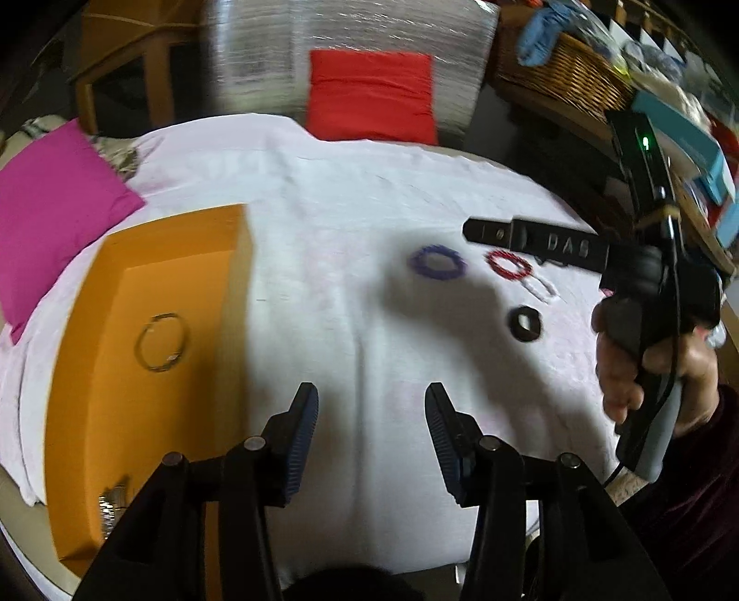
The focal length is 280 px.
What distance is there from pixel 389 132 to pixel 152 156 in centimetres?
64.6

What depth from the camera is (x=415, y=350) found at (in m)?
0.251

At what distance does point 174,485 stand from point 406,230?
356mm

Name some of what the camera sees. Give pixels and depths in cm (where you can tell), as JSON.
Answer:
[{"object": "orange box", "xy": [138, 277], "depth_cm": 26.0}, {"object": "red cushion", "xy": [369, 93], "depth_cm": 66.1}, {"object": "black ring", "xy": [525, 323]}, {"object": "metal bangle", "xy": [161, 342]}, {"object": "wicker basket", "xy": [568, 69]}, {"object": "pink cushion", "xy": [55, 217]}]

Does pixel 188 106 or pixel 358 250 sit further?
pixel 188 106

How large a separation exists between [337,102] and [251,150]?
37.1cm

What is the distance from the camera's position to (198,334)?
229 millimetres

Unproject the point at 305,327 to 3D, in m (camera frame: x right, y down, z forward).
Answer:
(-0.058, 0.010, 0.258)

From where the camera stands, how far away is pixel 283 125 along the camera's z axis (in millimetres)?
537

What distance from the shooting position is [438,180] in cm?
47.6

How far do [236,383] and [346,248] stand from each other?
197mm

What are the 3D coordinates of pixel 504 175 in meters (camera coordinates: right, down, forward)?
(0.329, -0.341, 0.568)

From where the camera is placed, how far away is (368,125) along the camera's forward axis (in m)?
0.684

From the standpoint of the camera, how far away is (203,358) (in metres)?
0.218

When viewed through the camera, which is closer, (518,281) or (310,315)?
(310,315)

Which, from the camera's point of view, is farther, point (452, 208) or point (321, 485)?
point (452, 208)

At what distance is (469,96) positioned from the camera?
0.770 metres

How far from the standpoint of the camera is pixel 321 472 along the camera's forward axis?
0.612ft
